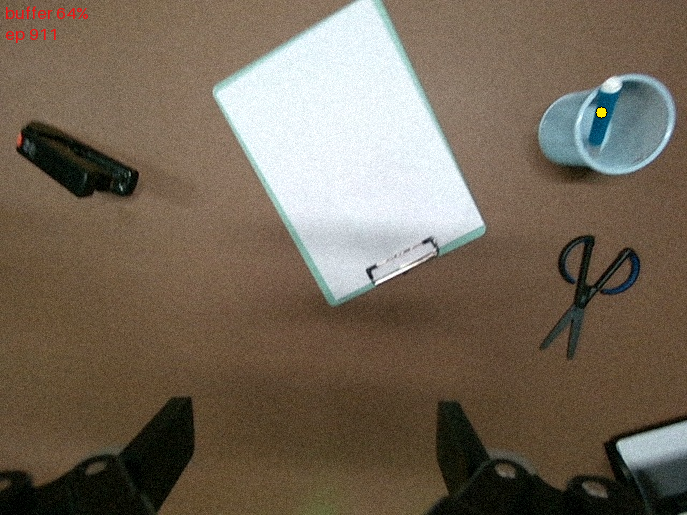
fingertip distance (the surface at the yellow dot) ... 401mm
